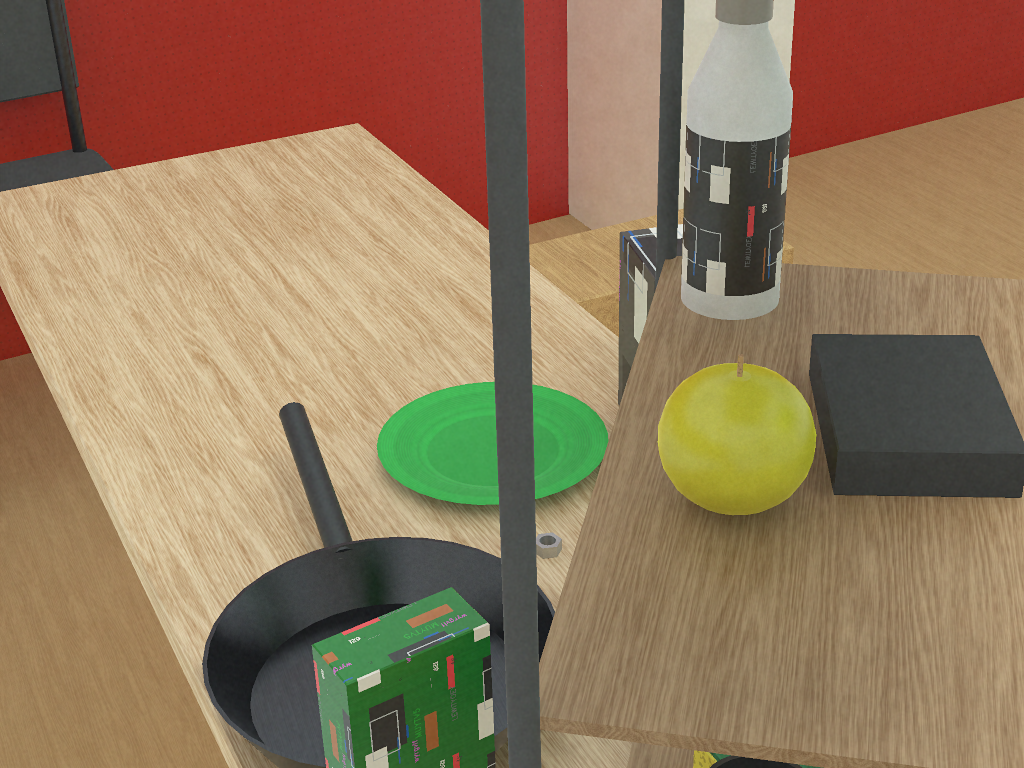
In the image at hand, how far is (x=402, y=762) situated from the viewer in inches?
32.66

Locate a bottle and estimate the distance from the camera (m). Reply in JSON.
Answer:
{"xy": [736, 168], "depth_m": 0.811}

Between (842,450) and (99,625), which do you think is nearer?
(842,450)

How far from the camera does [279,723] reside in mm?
1011

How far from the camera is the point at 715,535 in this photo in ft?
2.223

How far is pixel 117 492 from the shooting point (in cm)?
126.5

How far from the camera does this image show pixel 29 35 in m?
2.820

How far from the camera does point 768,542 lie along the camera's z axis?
0.672m

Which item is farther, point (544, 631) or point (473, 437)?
point (473, 437)

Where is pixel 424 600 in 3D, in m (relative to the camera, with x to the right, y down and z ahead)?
(-0.049, 0.120, 0.841)

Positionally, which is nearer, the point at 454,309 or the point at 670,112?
the point at 670,112

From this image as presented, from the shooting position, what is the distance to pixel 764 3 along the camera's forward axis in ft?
2.567

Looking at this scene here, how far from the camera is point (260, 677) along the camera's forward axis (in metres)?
1.052

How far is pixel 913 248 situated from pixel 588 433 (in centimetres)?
243.3

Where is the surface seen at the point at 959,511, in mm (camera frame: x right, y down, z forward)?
(203, 58, 689)

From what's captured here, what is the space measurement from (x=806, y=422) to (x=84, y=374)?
3.094 ft

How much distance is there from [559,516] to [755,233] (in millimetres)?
441

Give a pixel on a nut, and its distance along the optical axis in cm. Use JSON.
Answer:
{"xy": [548, 545], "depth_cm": 116.7}

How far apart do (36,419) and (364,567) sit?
2032 millimetres
